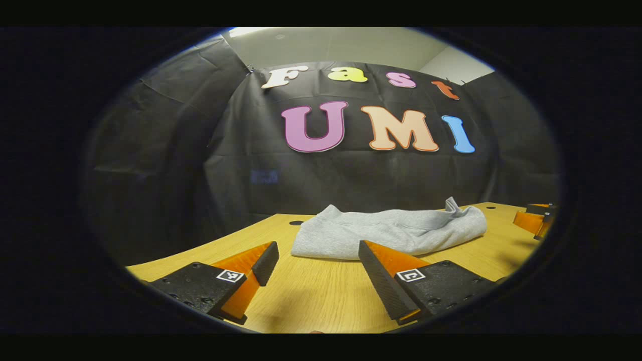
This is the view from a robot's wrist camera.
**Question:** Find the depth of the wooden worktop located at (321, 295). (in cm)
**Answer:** 15.8cm

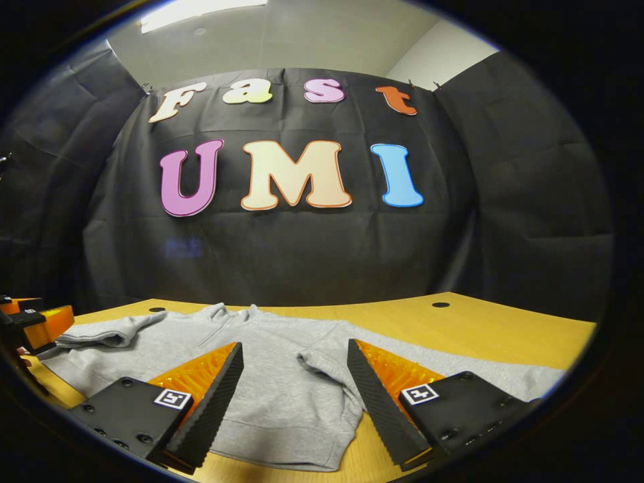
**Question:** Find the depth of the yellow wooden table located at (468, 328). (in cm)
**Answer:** 34.5cm

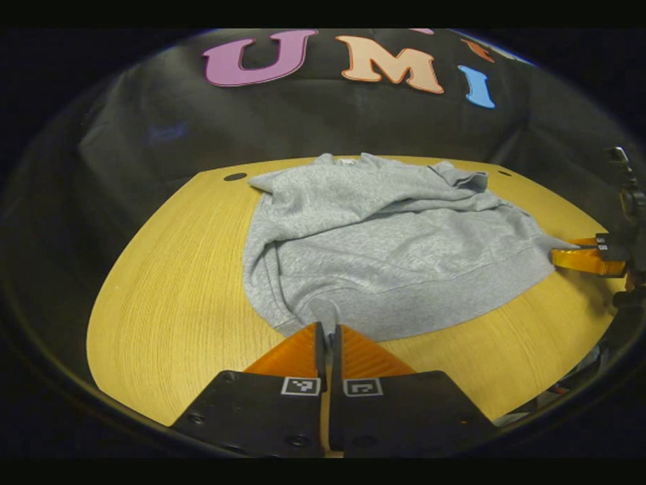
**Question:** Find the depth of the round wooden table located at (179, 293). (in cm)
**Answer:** 18.9cm

